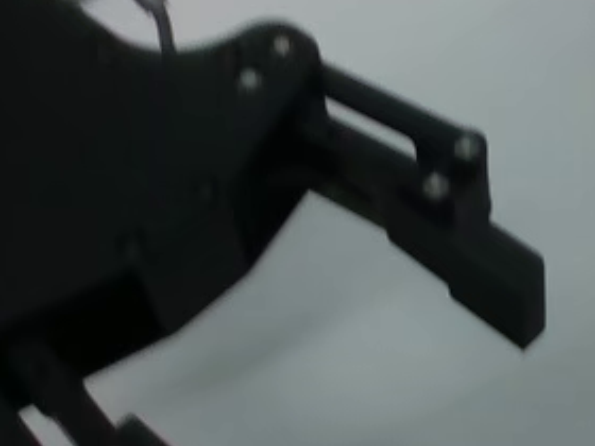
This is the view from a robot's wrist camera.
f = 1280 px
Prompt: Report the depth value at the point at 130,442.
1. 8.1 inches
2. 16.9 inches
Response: 1

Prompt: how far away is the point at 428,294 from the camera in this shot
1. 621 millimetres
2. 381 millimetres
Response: 2

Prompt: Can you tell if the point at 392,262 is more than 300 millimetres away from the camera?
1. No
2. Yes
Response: 2

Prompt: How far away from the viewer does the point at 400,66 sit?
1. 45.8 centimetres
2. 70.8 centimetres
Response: 1

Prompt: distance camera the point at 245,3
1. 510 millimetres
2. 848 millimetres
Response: 1

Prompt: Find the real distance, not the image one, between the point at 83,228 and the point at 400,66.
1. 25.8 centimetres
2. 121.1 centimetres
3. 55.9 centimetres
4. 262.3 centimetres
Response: 1

